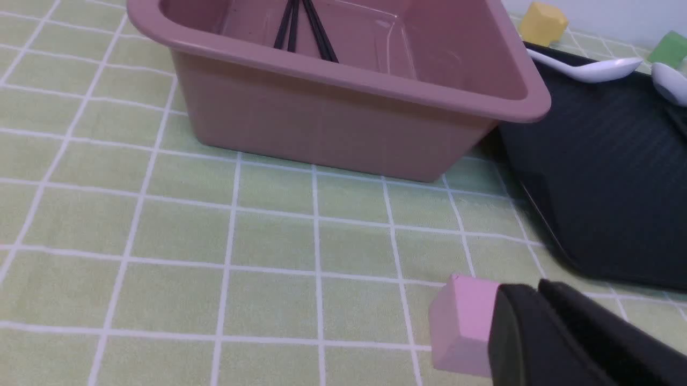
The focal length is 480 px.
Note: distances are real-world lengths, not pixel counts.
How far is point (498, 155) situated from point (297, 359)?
0.23m

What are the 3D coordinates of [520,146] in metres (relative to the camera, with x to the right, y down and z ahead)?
(0.129, -0.039, 0.359)

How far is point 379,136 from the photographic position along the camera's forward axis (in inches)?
11.08

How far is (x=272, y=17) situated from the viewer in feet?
1.40

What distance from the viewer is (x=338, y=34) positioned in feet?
1.44

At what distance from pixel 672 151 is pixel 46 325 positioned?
0.50 meters

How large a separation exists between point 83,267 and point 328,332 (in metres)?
0.12

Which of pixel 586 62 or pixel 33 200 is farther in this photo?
pixel 586 62

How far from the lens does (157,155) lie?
0.927 feet

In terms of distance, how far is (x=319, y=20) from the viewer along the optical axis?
1.436 ft

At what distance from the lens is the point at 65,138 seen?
0.894ft

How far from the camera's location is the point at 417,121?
268mm

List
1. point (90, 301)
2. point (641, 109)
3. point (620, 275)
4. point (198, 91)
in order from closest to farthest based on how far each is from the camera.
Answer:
1. point (90, 301)
2. point (198, 91)
3. point (620, 275)
4. point (641, 109)

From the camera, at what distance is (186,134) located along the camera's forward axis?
300mm

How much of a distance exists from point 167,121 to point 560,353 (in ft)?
0.89

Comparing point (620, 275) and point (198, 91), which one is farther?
point (620, 275)

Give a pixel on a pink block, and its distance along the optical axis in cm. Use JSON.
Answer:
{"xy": [464, 326], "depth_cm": 21.6}

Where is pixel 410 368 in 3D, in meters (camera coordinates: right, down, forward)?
(0.031, 0.082, 0.234)
